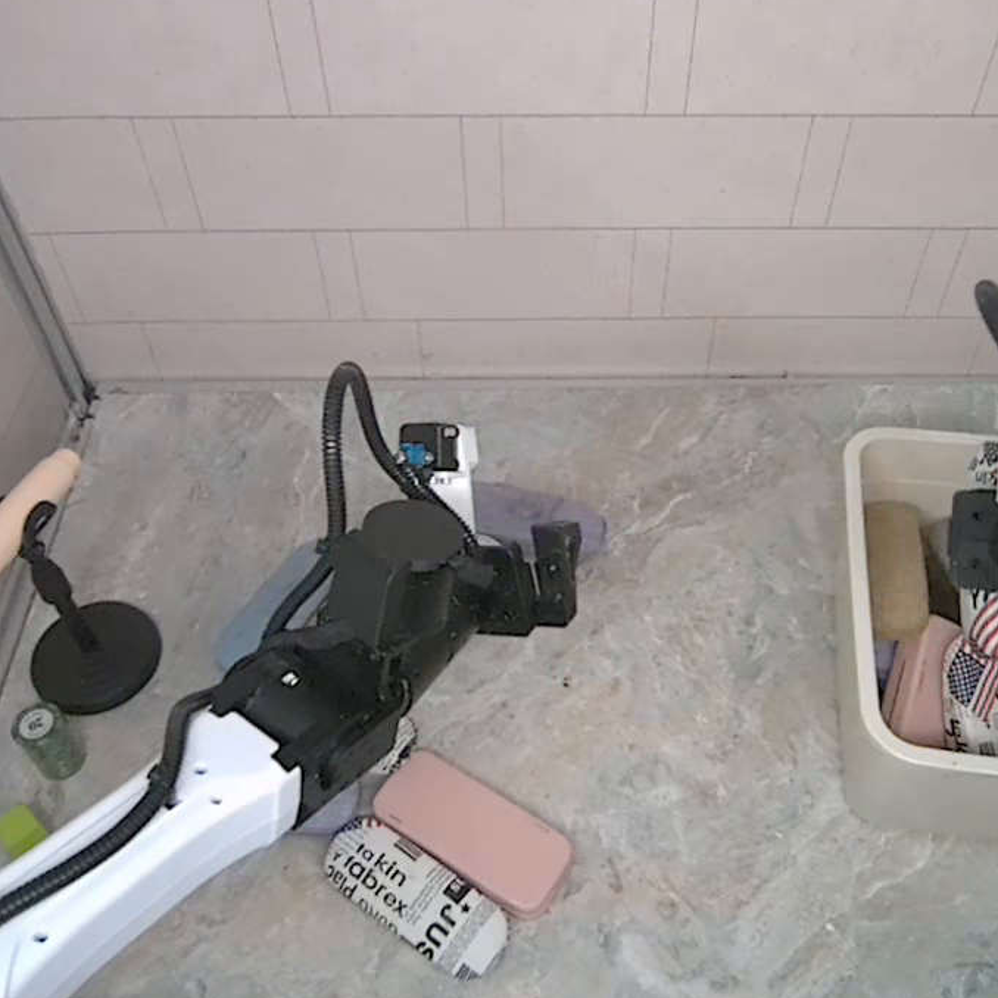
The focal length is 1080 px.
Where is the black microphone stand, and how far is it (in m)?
(86, 663), 0.965 m
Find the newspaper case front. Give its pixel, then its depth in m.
(458, 931), 0.813 m
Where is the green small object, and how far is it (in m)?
(55, 745), 0.875 m
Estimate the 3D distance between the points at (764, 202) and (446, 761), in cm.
62.3
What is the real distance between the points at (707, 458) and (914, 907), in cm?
48.4
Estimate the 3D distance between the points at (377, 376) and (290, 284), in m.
0.157
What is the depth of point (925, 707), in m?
0.886
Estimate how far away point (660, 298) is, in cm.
118.2
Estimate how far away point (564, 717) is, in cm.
96.3
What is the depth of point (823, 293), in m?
1.173
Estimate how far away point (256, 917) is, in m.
0.848
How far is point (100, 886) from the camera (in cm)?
45.9
